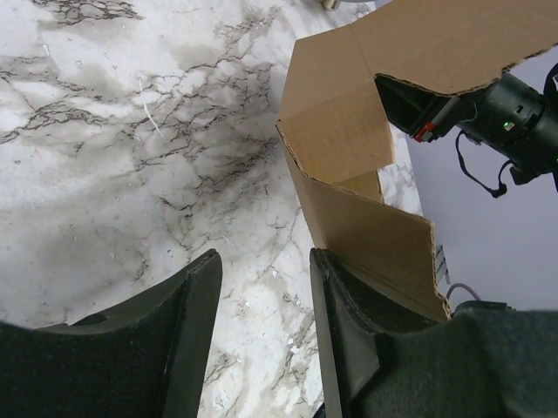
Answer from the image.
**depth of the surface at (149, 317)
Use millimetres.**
Along the camera's viewing axis, the surface at (149, 317) is 75 mm out.

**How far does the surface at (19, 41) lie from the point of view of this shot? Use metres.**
In this image, the depth of the surface at (19, 41) is roughly 0.184 m.

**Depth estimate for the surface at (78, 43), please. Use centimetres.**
The depth of the surface at (78, 43) is 20.8 cm.

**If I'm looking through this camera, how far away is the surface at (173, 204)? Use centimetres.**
In camera coordinates, the surface at (173, 204) has a depth of 24.6 cm.

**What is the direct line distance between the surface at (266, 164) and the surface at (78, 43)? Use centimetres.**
The surface at (78, 43) lies at a distance from the surface at (266, 164) of about 17.7 cm.

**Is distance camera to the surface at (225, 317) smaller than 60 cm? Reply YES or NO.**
YES

